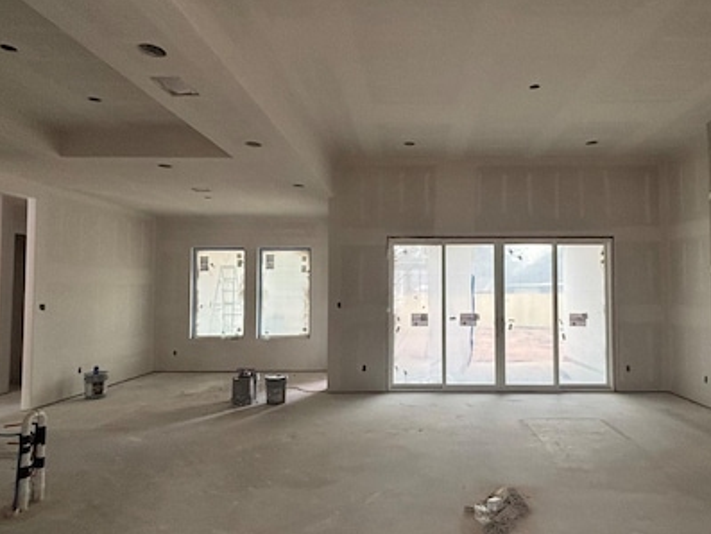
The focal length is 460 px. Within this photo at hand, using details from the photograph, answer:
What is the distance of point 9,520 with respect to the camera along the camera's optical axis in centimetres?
319

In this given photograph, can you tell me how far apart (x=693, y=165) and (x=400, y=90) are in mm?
4107

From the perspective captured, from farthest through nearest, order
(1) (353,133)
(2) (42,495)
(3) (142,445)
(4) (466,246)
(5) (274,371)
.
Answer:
(5) (274,371), (4) (466,246), (1) (353,133), (3) (142,445), (2) (42,495)

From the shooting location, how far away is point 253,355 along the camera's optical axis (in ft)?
30.0

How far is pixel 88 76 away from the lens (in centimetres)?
402

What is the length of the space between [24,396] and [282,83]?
527 centimetres

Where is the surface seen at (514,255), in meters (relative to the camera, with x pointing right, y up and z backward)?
(2.36, 0.17, -6.50)

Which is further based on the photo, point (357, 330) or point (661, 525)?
point (357, 330)

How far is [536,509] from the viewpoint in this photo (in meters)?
2.88

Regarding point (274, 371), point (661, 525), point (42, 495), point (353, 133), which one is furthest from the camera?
point (274, 371)

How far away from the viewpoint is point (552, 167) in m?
6.40

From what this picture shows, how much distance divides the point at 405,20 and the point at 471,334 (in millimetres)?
4540

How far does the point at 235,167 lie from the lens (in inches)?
219

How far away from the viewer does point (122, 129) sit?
5.36m

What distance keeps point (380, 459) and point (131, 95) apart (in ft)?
12.6

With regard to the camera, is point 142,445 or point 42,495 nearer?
point 42,495

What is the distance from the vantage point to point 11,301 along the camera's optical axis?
7.82 m

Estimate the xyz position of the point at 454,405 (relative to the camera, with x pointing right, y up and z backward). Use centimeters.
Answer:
(129, -176, -571)

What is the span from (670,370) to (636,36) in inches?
193

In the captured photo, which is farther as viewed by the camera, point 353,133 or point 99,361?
point 99,361

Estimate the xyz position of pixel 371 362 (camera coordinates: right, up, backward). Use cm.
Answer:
(29, -139, -669)

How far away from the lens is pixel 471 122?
4.96 metres

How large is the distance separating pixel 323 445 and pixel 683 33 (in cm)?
442
